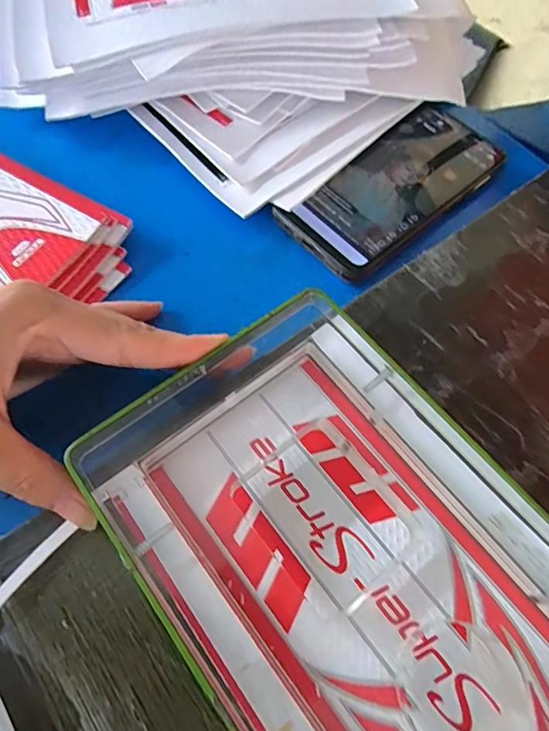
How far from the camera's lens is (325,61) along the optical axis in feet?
0.97

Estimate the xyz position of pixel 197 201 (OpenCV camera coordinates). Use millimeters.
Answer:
(-49, -104, 282)

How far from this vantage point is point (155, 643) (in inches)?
6.65

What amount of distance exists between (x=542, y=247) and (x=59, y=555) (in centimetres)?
30.0

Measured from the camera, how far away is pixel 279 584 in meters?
0.18

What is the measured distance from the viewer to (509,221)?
27.3 cm

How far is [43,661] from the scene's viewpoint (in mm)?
164

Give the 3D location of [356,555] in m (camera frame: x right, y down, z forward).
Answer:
(0.034, 0.079, 0.184)

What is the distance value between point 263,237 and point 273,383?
0.11 meters

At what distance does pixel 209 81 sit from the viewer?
0.29 metres

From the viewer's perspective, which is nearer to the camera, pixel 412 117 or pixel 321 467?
pixel 321 467

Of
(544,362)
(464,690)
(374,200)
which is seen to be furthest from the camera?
(374,200)

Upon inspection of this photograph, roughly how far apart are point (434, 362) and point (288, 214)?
0.421ft

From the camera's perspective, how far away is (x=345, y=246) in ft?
0.89

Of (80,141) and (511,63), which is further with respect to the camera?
(511,63)

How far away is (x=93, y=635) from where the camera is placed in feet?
0.55

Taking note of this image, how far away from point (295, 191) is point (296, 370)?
13.5cm

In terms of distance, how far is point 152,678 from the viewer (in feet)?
0.54

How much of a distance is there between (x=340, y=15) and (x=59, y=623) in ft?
1.22

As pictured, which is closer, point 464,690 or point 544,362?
point 464,690

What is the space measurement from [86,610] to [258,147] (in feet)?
0.90

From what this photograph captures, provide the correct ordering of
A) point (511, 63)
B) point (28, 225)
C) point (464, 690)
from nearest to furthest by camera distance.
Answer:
point (464, 690)
point (28, 225)
point (511, 63)

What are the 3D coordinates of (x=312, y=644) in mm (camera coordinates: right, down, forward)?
(14, 103, 165)
